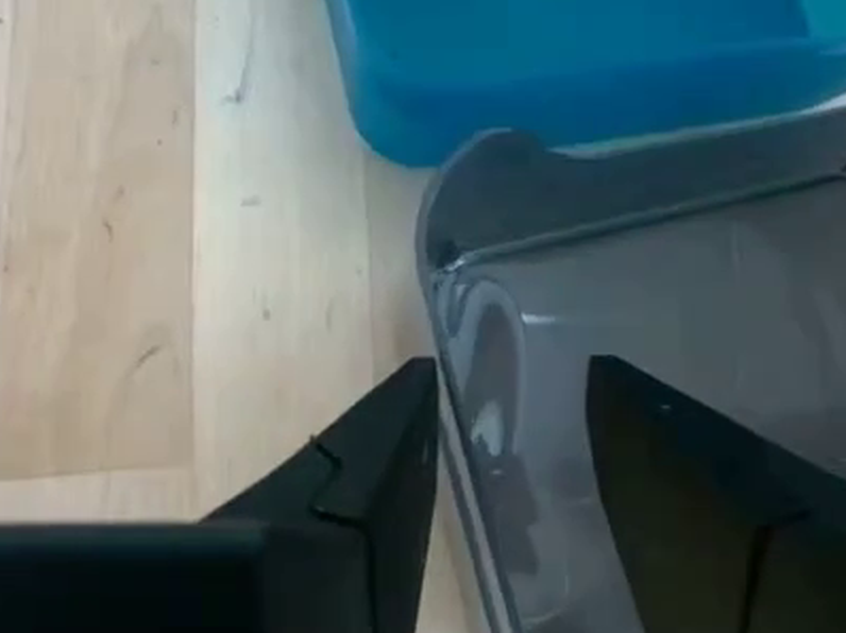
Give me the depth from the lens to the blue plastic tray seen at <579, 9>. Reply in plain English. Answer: The distance from the camera to the blue plastic tray seen at <579, 9> is 224 mm.
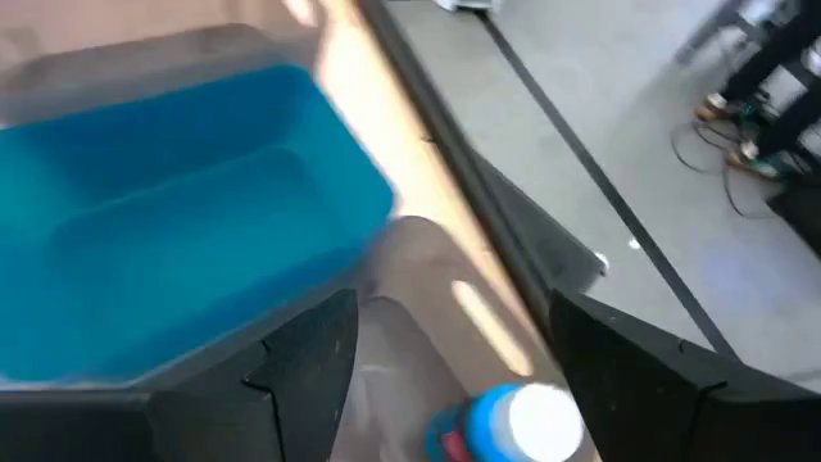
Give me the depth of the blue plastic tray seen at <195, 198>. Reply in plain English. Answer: The distance from the camera to the blue plastic tray seen at <195, 198> is 273 mm.
